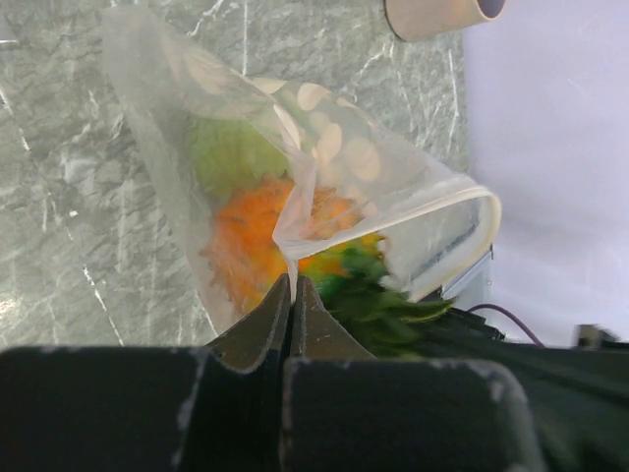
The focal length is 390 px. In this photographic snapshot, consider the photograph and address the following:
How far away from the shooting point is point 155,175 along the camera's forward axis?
0.324m

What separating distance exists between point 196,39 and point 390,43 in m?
0.269

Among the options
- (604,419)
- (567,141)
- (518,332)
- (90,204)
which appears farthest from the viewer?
(518,332)

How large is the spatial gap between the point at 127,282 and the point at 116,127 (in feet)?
0.424

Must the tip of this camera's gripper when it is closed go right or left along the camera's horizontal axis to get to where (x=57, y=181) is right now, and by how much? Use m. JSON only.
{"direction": "left", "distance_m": 0.185}

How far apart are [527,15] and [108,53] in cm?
57.6

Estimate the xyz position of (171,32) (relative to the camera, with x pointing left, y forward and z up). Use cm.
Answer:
(11.8, 31.7, 17.1)

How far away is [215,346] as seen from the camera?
0.080 meters

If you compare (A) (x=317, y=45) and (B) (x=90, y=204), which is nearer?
(B) (x=90, y=204)

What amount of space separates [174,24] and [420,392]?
368 millimetres

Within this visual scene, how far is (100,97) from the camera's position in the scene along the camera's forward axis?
0.962ft

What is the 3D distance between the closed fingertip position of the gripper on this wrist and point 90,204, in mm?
232

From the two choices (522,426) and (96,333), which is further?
(96,333)

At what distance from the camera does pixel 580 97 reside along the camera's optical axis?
0.559 metres

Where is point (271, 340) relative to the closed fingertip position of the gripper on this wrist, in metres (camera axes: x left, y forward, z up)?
(0.003, -0.066, -0.005)

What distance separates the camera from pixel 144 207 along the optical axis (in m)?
0.329

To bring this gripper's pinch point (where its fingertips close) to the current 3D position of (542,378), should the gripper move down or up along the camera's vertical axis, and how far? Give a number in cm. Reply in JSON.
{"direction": "down", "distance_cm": 3.4}

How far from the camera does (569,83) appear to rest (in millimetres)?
561

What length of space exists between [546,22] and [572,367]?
1.958 feet

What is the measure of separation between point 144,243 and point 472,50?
0.594m

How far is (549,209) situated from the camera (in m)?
0.660

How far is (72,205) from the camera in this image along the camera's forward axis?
0.293 metres

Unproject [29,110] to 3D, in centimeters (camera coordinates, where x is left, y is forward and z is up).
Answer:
(19.9, 26.7, 9.0)

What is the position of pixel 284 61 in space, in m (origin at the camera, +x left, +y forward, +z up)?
(0.029, 0.394, 0.182)

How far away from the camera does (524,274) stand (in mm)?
751

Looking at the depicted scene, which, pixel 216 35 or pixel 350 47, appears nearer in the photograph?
pixel 216 35

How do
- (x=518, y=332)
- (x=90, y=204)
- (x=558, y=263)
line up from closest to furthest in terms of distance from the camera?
(x=90, y=204), (x=558, y=263), (x=518, y=332)
